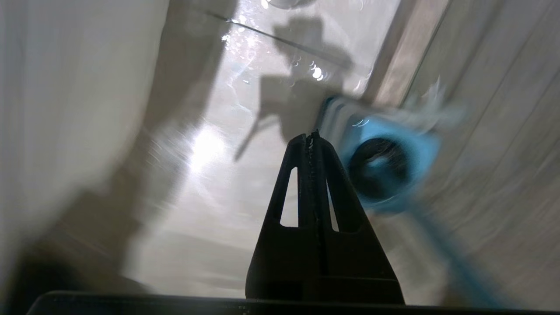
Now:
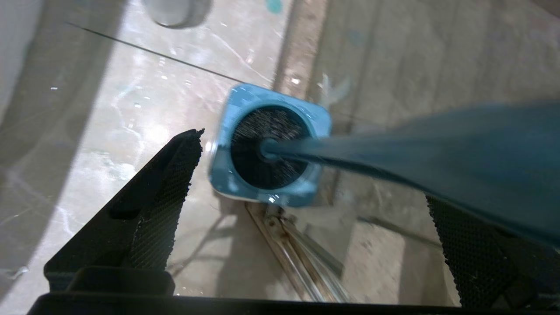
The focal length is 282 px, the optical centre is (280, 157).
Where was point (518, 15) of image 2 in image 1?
out of view
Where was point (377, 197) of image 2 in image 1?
[453, 177]
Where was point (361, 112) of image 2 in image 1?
[459, 99]
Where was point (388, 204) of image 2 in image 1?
[461, 183]
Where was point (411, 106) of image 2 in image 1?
[518, 92]
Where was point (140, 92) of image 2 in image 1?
[252, 72]
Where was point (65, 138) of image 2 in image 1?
[193, 112]
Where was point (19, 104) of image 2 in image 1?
[158, 84]
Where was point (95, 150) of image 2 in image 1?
[216, 123]
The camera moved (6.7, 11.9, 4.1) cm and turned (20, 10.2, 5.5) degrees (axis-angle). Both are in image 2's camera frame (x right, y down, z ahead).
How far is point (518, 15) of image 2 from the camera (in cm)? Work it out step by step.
Match in image 1: out of view, so can't triangulate
Estimated depth ≈ 54.0 cm
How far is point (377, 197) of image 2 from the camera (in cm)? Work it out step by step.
Match in image 1: (453, 177)
Lens distortion: small
With the camera's turn undone = (453, 177) rotated by (-20, -10.2, -5.5) degrees = (406, 261)
Shift in y = 261 − 197 = 64 px
Pixels from centre = 261 − 157 = 104 px
Depth = (focal length × move down − pixels from centre × move ahead) / shift = (282 × 11.9 − 104 × 4.1) / 64 = (3355.8 − 426.4) / 64 = 2929.4 / 64 = 45.8 cm
